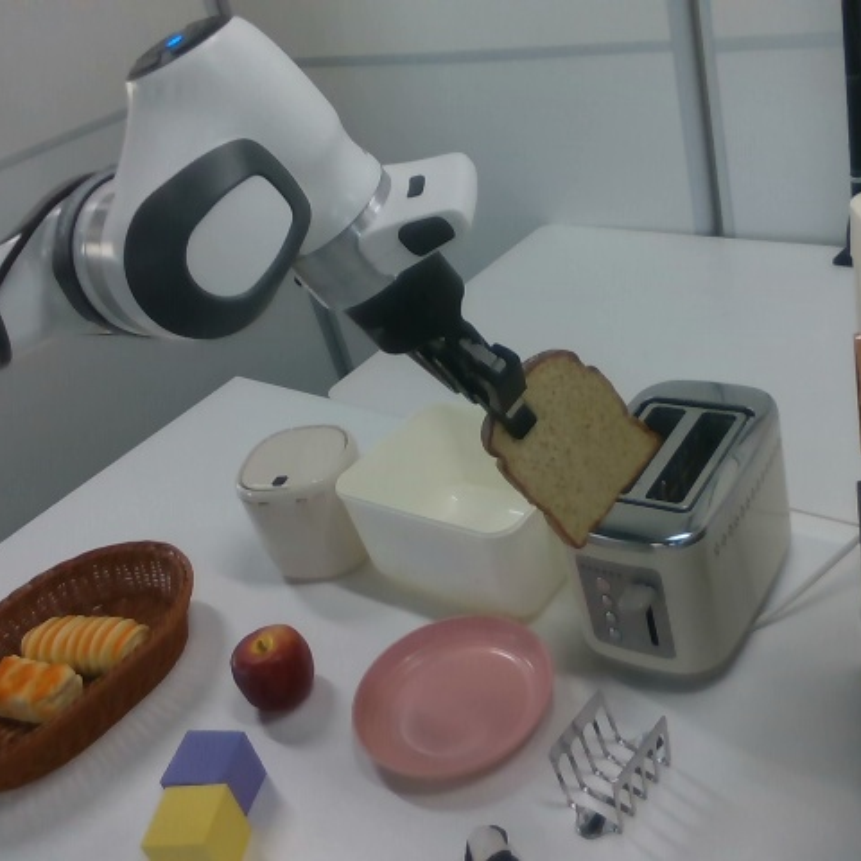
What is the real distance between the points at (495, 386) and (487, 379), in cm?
0.8
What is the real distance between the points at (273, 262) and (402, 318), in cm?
11.9
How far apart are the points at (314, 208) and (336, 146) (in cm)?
3.9
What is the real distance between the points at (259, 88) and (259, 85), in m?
0.002
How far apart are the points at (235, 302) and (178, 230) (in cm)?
4.9
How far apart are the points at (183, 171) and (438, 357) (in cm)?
22.4
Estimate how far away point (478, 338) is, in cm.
72.6
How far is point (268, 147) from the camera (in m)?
0.606
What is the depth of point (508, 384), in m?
0.739
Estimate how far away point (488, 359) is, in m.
0.722
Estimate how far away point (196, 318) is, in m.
0.587
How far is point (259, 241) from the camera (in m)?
0.592
